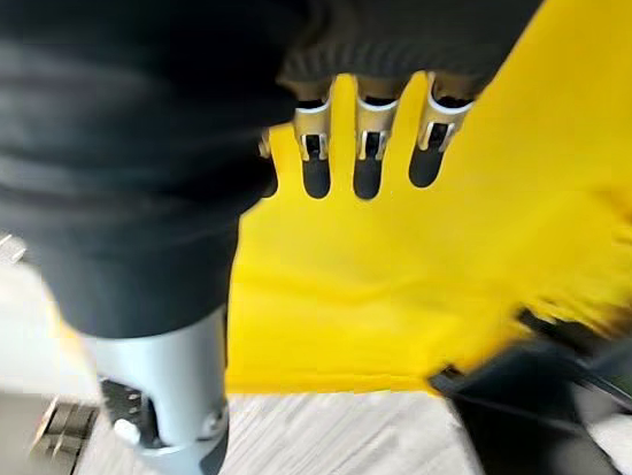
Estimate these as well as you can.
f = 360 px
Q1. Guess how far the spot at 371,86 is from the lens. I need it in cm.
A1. 13.0

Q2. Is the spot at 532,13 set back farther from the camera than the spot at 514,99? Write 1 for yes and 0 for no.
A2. 0

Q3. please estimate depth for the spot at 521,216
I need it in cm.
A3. 27.4

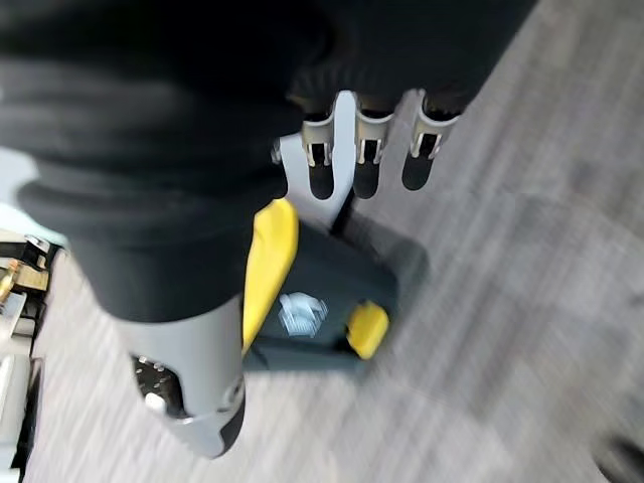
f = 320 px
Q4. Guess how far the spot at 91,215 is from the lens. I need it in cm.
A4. 5.4

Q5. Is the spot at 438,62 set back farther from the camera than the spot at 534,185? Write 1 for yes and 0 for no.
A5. 0

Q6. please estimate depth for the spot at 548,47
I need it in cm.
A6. 64.9

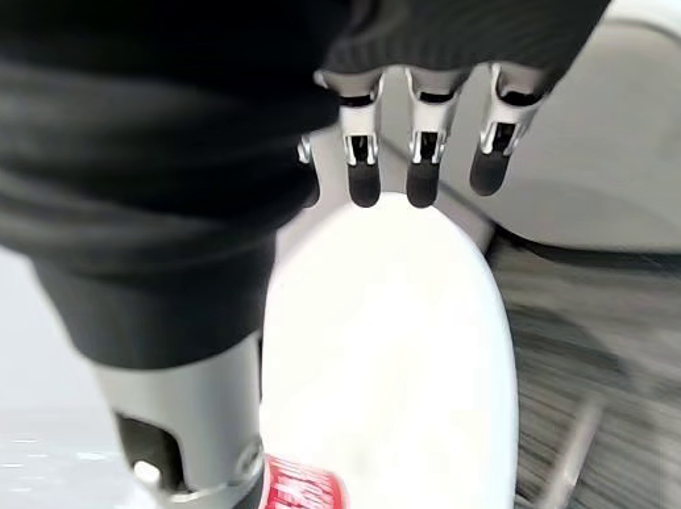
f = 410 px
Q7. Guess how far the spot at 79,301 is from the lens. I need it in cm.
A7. 6.4

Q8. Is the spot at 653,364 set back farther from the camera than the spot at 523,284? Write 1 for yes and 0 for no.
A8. 0

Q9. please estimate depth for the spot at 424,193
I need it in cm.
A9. 19.8

